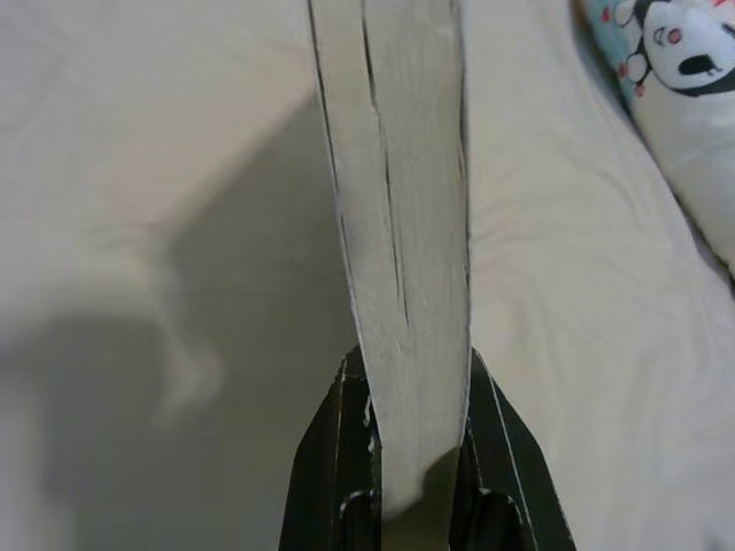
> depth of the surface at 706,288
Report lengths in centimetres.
39.2 centimetres
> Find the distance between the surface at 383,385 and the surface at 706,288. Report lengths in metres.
0.428 metres
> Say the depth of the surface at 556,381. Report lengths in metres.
0.282 metres
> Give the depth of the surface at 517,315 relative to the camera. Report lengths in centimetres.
28.9 centimetres
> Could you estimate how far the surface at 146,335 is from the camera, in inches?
7.9 inches
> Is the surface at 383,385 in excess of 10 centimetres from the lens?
nope
